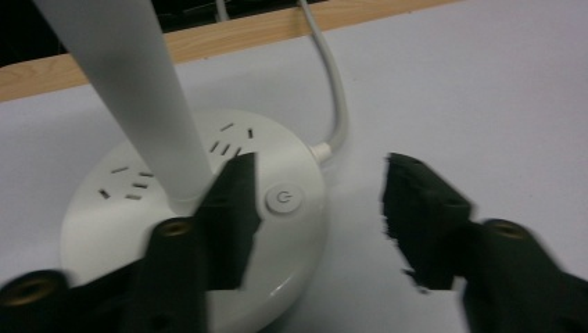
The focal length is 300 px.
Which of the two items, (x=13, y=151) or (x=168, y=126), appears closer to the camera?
(x=168, y=126)

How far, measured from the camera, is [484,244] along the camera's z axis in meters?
0.065

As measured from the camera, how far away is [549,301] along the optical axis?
0.165 feet

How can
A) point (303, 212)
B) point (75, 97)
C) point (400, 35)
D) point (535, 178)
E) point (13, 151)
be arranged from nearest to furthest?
point (303, 212), point (535, 178), point (13, 151), point (75, 97), point (400, 35)

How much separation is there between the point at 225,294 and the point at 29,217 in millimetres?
137

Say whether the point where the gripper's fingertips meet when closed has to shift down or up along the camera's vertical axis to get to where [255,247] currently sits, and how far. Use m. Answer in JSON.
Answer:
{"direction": "down", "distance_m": 0.024}

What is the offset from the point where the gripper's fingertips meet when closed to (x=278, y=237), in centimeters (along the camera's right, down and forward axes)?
(-1.6, 2.1, 0.7)

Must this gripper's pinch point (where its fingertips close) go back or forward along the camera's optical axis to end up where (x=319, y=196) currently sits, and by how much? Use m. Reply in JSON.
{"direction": "forward", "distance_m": 0.019}

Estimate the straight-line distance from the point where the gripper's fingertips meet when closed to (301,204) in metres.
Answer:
0.019

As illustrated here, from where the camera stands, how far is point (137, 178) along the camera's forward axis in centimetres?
14.0

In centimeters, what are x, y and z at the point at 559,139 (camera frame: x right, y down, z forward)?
(16.7, -1.7, 18.8)

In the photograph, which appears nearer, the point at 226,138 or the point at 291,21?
the point at 226,138

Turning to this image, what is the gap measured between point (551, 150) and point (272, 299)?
0.625 ft

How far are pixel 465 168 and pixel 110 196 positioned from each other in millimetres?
189

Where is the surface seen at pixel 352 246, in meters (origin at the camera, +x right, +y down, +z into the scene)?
(0.029, 0.040, 0.150)

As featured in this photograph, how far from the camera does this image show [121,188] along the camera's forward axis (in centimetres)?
13.7

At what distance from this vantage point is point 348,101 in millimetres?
216

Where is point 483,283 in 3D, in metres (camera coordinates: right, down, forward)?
(0.039, 0.024, 0.061)

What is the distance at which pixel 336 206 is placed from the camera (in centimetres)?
16.4

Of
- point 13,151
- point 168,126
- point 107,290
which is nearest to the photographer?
point 107,290

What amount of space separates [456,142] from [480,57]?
0.103 meters

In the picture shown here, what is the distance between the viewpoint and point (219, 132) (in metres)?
0.157

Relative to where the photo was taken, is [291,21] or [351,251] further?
[291,21]

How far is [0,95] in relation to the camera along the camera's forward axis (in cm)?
24.7

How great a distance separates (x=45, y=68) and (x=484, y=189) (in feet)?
1.167

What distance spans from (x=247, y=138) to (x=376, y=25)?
195 millimetres

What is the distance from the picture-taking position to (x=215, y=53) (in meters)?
0.285
